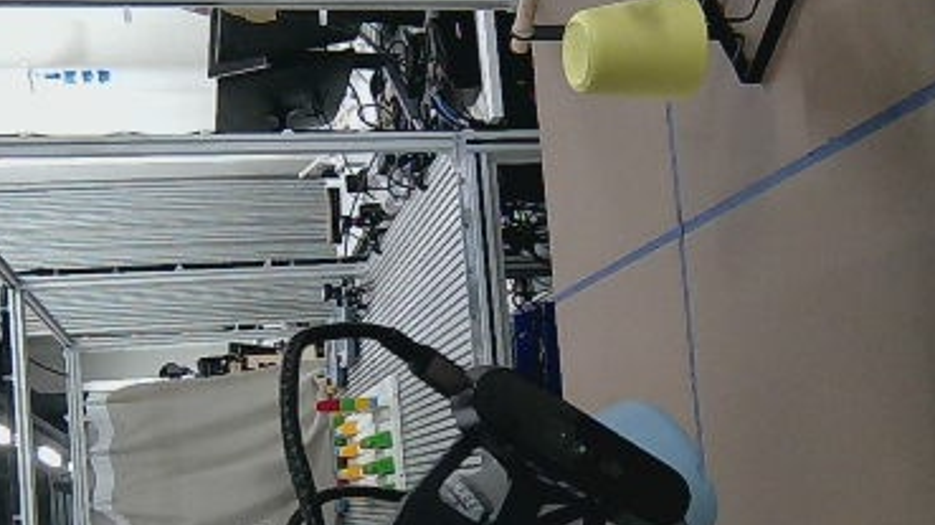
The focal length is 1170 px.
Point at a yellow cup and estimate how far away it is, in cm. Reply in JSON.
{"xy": [639, 46], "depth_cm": 80.8}
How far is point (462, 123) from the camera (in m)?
2.132
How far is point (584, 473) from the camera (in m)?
0.404
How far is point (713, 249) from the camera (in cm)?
100.0
